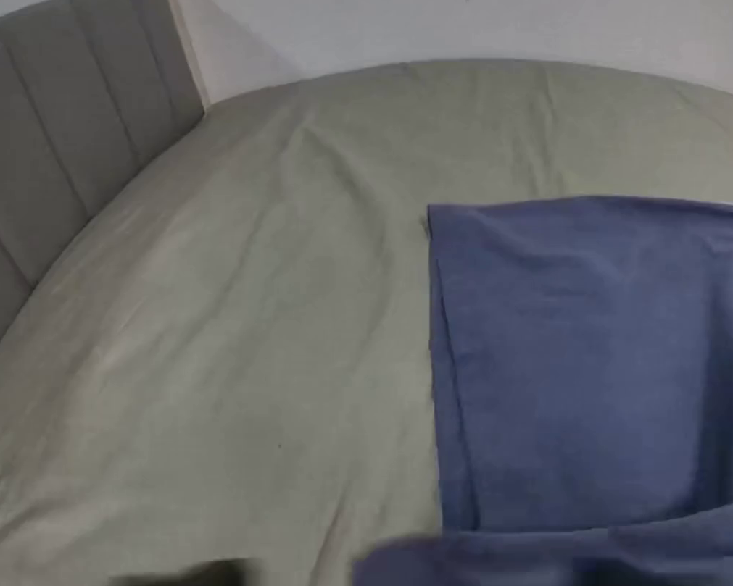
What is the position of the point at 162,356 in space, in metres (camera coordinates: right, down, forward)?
(-0.136, 0.036, 0.253)

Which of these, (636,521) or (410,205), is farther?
(410,205)

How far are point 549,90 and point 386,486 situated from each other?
2.062 ft

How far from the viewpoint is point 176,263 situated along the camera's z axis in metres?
0.338

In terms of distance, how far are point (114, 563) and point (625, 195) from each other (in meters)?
0.436

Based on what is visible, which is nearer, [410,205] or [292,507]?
[292,507]

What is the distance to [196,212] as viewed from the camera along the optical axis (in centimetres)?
40.7

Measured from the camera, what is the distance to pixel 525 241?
268 mm

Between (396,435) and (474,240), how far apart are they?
152 millimetres

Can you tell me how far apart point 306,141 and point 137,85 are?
40.5cm

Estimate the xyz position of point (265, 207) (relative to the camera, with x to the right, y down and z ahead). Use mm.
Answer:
(-92, -81, 374)

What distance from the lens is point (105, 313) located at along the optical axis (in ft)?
1.020

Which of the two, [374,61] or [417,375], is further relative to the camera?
[374,61]

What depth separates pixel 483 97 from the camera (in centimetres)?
54.6

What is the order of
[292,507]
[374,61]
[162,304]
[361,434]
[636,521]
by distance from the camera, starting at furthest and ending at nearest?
[374,61] > [162,304] > [361,434] > [292,507] > [636,521]

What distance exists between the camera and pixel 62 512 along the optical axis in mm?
175

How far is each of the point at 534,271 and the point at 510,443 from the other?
0.401 feet

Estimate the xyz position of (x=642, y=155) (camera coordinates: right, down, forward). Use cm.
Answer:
(28.7, -16.6, 37.0)

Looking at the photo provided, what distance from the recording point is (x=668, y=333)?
194mm

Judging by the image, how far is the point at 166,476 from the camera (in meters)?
0.183

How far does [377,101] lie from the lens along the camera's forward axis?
0.592m

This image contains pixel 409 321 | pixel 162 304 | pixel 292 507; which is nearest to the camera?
pixel 292 507

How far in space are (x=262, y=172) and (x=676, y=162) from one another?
1.477 ft
